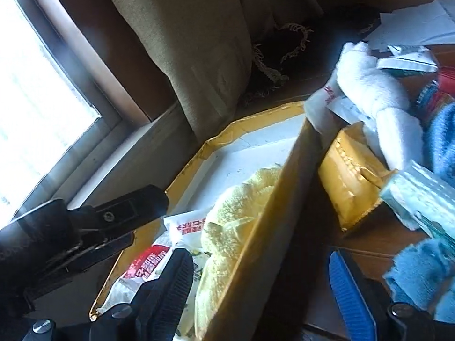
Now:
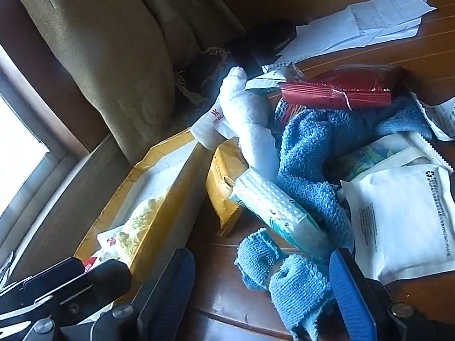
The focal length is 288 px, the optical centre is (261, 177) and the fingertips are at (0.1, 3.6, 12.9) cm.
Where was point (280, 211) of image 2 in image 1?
out of view
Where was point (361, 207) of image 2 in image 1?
out of view
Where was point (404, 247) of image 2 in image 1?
out of view
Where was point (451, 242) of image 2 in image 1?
out of view
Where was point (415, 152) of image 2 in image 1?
out of view
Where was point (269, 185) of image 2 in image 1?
[449, 187]
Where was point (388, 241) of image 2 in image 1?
out of view
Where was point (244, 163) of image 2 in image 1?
[376, 154]
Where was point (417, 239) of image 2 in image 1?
out of view
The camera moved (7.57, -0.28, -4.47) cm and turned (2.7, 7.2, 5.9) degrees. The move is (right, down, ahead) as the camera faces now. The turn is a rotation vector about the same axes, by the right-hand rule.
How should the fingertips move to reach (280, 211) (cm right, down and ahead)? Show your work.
Match in image 1: out of view, so can't triangulate
Estimated depth ≈ 16.1 cm
Right of the camera = (x - centre x) · depth / focal length = (280 - 261) · 16.1 / 288 = 1.1 cm
Down from the camera = (y - centre y) · depth / focal length = (211 - 177) · 16.1 / 288 = 1.9 cm
Offset = (right, down, depth) - fingertips = (1.1, 1.9, 16.1) - (0.1, 3.6, 12.9) = (1.0, -1.7, 3.2) cm
Between the fingers? no
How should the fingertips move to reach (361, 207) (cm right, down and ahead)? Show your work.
Match in image 1: out of view, so can't triangulate
Estimated depth ≈ 17.8 cm
Right of the camera ≈ 6.5 cm
Down from the camera ≈ 1.9 cm
Offset = (right, down, depth) - fingertips = (6.5, 1.9, 17.8) - (0.1, 3.6, 12.9) = (6.4, -1.7, 4.9) cm
Between the fingers? no
